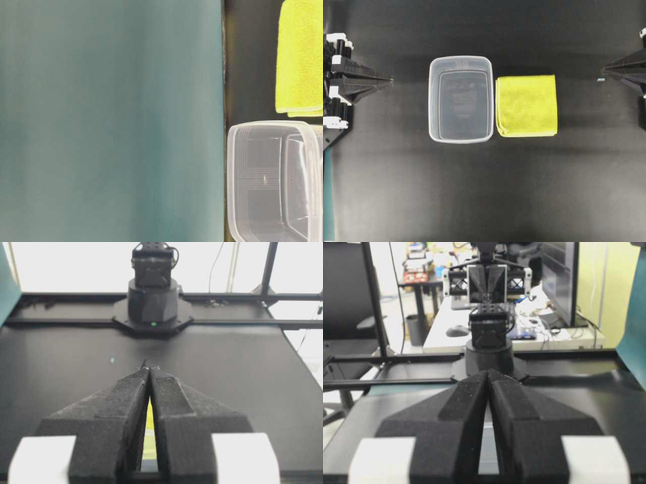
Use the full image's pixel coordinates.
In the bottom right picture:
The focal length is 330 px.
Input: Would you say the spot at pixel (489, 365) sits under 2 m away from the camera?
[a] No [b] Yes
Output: b
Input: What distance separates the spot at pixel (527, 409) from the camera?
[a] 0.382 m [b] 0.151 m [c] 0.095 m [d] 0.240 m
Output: c
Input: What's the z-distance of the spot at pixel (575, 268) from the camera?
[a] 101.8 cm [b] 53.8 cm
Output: a
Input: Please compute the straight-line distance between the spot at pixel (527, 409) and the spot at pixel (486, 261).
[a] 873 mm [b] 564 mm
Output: b
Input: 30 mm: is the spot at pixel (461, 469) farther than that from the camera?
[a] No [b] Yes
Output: b
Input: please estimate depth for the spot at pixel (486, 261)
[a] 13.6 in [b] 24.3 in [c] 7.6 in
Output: b
